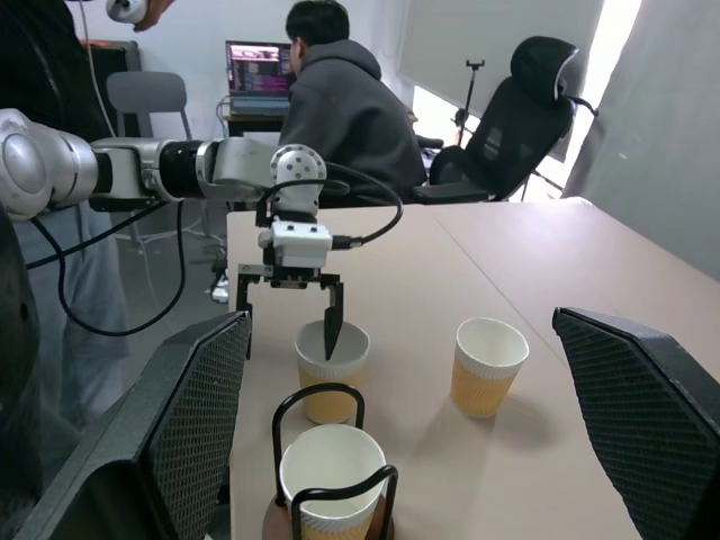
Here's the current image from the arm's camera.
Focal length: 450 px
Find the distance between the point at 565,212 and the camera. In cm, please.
Roughly 97.0 cm from the viewpoint.
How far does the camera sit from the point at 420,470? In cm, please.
40.6 cm.
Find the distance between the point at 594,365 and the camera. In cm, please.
Depth: 8.9 cm.
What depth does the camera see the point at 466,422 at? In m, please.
0.457 m, roughly.
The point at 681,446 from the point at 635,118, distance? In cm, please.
Straight line: 113.3 cm.
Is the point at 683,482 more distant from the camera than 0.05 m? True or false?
True.
